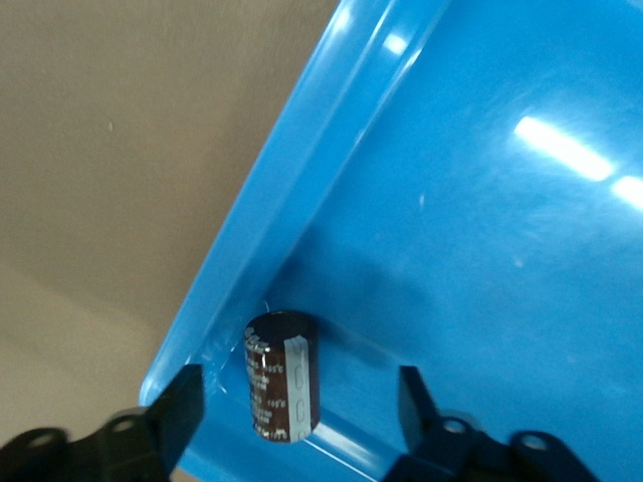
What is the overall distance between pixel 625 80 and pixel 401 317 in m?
0.108

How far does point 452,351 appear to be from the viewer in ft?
0.525

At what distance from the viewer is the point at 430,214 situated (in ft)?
0.465

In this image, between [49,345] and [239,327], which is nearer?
[239,327]

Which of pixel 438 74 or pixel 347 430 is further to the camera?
pixel 347 430

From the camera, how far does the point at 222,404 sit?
0.178 meters

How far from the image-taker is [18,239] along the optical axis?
18.0 centimetres

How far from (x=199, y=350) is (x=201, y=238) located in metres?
0.047

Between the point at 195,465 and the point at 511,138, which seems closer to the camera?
the point at 511,138

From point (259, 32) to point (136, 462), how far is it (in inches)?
5.23

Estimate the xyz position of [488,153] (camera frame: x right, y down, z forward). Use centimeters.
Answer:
(5.6, -3.1, 13.2)

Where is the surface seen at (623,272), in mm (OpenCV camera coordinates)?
(107, 10, 138)

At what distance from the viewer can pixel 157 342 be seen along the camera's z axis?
18.8 cm

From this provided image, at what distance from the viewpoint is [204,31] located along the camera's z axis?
13.7 cm

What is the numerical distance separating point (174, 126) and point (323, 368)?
0.118 m

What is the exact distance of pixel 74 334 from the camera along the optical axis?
0.195 metres

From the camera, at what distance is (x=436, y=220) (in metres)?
0.142

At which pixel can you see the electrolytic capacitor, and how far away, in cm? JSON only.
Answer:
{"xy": [280, 374], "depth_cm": 14.1}
